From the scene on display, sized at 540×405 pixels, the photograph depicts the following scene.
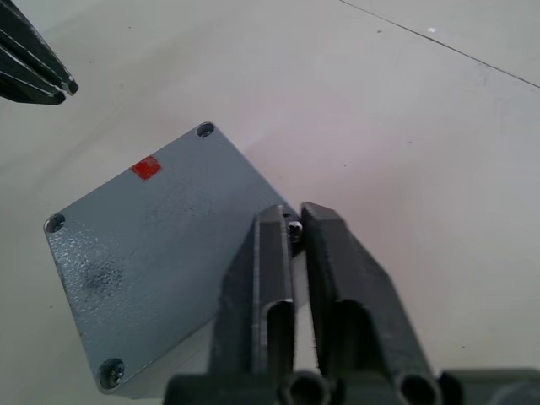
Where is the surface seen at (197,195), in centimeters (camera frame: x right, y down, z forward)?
(-2.5, -0.1, 11.3)

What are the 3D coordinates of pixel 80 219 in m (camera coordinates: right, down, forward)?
(-0.067, 0.008, 0.116)

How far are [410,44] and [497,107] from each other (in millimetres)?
75

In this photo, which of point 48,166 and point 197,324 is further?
point 48,166

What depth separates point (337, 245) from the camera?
7.6 centimetres

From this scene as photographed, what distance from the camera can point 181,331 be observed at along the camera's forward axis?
3.52 inches

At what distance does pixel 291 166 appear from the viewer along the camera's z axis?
18.3 centimetres

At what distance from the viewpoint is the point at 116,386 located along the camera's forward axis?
0.277 ft

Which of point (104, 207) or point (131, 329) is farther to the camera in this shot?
point (104, 207)

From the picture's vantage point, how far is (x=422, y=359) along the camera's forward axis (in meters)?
0.06

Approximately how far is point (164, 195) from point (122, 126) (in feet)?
0.45

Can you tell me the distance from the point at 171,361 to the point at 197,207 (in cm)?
4.7

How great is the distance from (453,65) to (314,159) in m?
0.11

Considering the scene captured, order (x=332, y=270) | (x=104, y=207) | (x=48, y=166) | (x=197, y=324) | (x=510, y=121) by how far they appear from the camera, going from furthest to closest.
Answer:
1. (x=48, y=166)
2. (x=510, y=121)
3. (x=104, y=207)
4. (x=197, y=324)
5. (x=332, y=270)

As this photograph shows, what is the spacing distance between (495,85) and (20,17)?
224 millimetres

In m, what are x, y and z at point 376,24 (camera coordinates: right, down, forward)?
(0.079, -0.128, 0.241)

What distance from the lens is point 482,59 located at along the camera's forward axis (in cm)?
20.2

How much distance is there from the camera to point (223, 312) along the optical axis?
65 millimetres

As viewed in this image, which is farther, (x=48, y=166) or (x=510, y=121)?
(x=48, y=166)

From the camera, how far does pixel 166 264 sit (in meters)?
0.10

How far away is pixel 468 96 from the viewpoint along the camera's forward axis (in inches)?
7.40

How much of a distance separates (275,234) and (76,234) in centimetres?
7.3

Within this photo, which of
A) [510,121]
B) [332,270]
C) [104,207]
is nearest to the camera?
[332,270]
